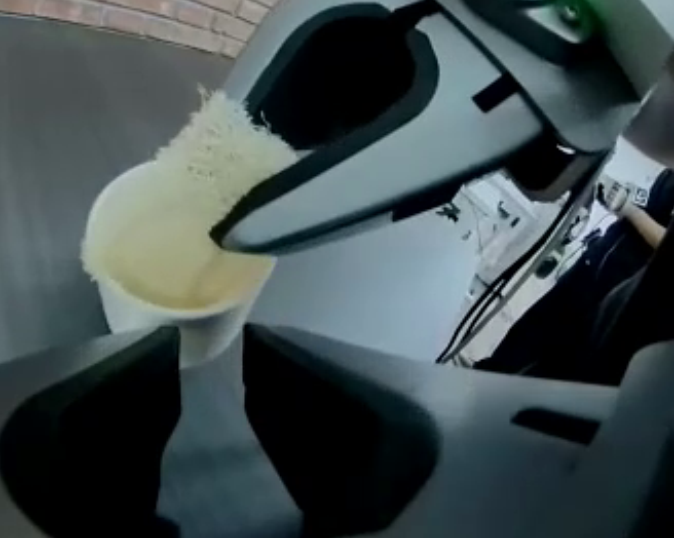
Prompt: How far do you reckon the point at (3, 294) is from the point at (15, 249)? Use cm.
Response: About 3.7 cm

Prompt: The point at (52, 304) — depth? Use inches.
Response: About 5.6 in

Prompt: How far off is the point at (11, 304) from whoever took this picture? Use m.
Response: About 0.123 m

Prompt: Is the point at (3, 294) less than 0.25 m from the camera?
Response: Yes

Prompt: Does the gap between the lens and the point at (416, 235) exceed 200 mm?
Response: Yes

